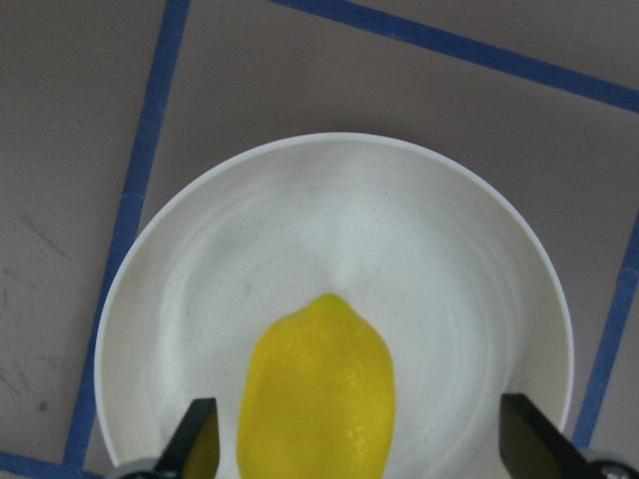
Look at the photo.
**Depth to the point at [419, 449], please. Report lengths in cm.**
22.2

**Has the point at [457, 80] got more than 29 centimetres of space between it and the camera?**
No

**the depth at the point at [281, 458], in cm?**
16.0

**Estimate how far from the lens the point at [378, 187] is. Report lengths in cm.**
20.5

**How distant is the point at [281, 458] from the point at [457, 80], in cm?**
17.2

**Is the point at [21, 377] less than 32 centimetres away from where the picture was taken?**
Yes

